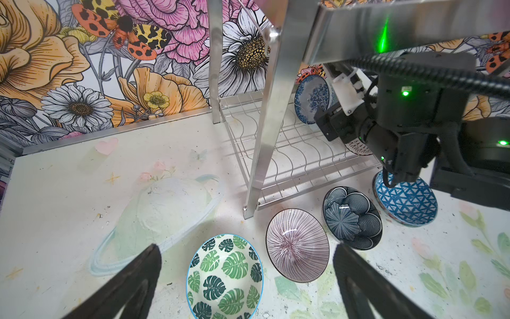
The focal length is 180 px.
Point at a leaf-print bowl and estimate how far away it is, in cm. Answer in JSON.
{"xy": [224, 276], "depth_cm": 32.5}
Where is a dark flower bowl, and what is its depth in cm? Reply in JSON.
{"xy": [353, 218], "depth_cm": 38.5}
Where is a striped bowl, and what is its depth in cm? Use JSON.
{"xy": [298, 246], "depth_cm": 35.4}
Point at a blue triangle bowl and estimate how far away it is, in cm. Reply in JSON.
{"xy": [408, 201], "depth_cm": 39.8}
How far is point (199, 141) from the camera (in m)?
0.480
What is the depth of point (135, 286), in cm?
7.2
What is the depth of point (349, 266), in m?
0.085
